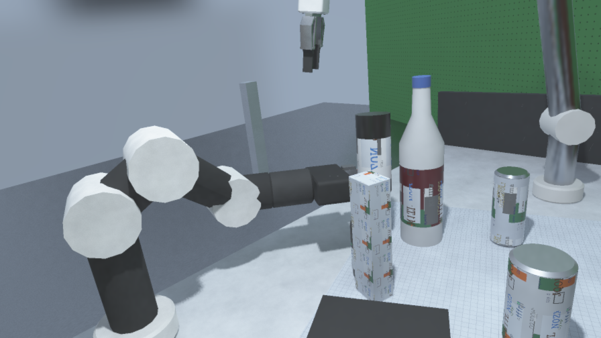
The box at (371, 234) is at a depth of 0.515 m.
Out of the can at (538, 292) and the bottle at (421, 172), closest to the camera is the can.
Between the spot at pixel (305, 175) and the spot at pixel (161, 170), the one more in the foreground is the spot at pixel (161, 170).
The range from the camera to the spot at pixel (381, 260) is 0.537 m.
The spot at pixel (418, 93) has a depth from the camera of 0.619 m.
Between the spot at pixel (522, 204) and the spot at pixel (482, 189), the nearer to the camera turns out to be the spot at pixel (522, 204).
The direct distance between the bottle at (421, 172) and the can at (538, 292) works out to 0.272 m.
Looking through the camera, the spot at pixel (329, 205) is about 0.896 m away.
